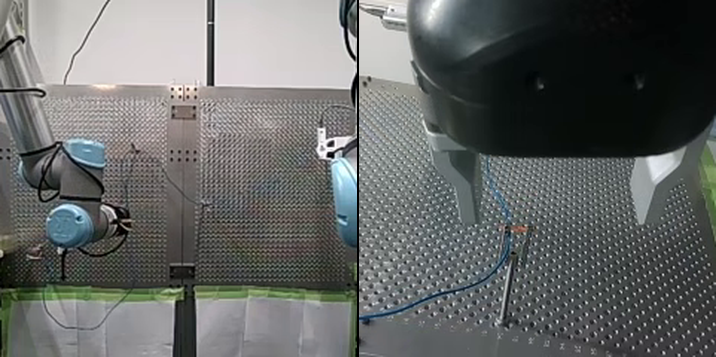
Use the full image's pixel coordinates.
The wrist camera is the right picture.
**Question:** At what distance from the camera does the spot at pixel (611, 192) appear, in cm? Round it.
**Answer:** 85

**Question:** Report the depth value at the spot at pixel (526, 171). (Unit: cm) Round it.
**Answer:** 87

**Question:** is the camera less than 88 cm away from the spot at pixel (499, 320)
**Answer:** yes

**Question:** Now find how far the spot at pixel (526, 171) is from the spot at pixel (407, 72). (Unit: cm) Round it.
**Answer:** 94

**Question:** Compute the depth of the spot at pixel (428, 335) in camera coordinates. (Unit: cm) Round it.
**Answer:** 55

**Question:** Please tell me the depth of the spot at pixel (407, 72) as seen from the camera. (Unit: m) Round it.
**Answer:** 1.61

